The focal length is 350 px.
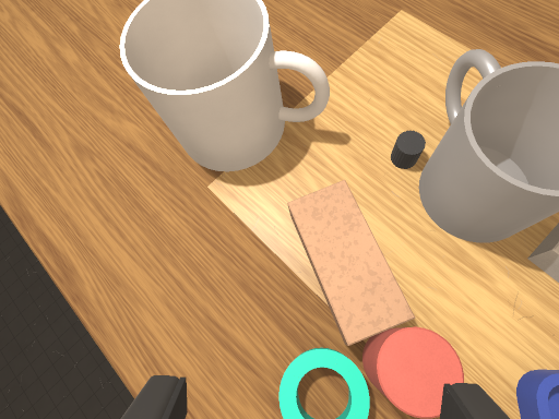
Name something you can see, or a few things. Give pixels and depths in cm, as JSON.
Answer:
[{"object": "cylinder", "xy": [412, 369], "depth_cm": 16.2}, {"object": "cap", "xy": [407, 150], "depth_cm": 24.3}, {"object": "mug", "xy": [508, 140], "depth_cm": 24.0}, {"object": "box", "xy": [348, 263], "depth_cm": 21.2}]

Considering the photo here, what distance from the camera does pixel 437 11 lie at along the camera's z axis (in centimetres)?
31.0

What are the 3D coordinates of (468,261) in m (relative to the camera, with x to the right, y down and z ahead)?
(0.129, 0.035, 0.235)

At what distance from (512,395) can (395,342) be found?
0.104 metres

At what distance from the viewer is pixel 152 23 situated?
0.227m

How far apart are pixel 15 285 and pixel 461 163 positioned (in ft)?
3.661

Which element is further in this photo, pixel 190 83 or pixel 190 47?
pixel 190 83

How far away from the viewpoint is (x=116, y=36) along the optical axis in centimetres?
34.4

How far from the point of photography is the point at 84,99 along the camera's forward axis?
1.053 feet

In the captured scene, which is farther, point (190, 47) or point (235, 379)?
point (190, 47)

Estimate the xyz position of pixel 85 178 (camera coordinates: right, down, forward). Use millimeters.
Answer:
(-164, -26, 292)

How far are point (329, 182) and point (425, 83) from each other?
119mm

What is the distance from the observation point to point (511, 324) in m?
0.219

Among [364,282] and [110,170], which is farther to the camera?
[110,170]

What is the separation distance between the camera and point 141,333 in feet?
0.799

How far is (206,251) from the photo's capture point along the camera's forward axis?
0.848 feet

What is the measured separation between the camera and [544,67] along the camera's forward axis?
7.14 inches

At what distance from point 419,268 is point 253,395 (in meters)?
0.138
